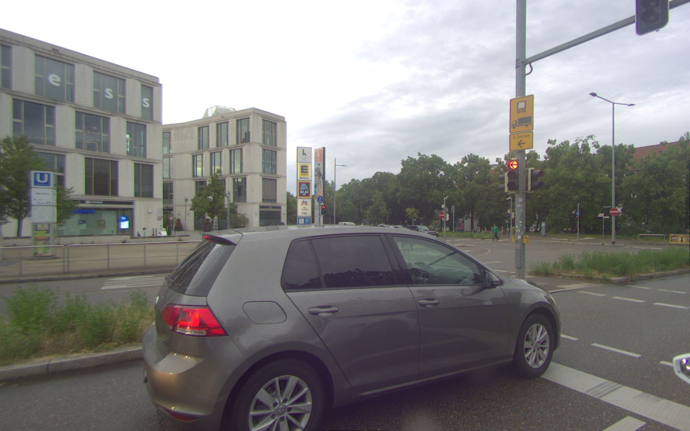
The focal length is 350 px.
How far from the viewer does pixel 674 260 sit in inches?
500

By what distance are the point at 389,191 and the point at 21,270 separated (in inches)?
2304

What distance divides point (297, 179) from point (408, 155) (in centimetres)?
3036

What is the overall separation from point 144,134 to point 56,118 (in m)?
7.37

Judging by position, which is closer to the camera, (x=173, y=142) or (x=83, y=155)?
(x=83, y=155)

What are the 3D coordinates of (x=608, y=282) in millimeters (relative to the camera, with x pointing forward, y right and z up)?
(9517, 7021, -1661)

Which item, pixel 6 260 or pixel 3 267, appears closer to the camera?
pixel 3 267

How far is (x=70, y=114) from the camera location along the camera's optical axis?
1250 inches

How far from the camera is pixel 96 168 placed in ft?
123

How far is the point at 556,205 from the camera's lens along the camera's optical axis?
50428 mm

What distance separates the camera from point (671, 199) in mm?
39401

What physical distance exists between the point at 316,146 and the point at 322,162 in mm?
2071

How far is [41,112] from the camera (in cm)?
3027

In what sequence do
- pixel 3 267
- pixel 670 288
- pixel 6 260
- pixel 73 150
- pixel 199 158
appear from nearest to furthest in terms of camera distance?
pixel 670 288 → pixel 3 267 → pixel 6 260 → pixel 73 150 → pixel 199 158

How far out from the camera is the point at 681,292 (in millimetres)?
7929

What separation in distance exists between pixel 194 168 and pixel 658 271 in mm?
55558

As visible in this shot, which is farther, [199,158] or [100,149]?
[199,158]

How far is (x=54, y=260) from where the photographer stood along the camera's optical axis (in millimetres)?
14301

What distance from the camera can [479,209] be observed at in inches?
2287

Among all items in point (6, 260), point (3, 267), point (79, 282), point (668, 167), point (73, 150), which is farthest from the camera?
point (668, 167)

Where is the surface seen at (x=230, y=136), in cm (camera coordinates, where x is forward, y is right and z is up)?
(4999, -1656, 1107)

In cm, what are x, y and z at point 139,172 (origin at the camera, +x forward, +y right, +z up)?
(3700, -2173, 462)

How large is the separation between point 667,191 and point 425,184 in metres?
32.3
